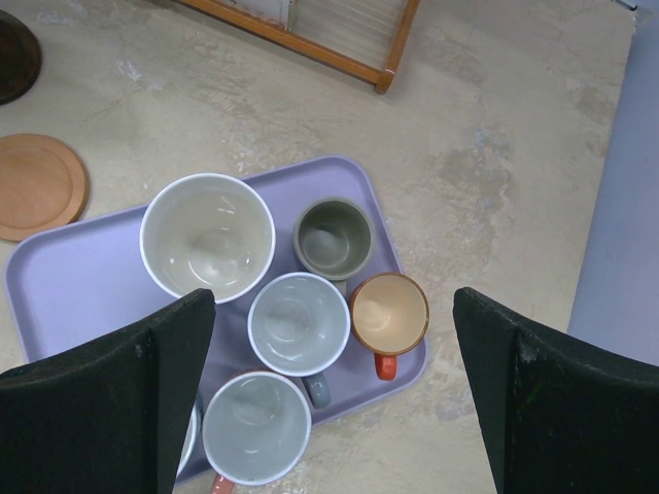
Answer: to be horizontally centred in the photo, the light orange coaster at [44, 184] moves right.
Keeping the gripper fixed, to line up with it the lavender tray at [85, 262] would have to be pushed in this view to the right.
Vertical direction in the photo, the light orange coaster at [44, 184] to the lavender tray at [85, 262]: down.
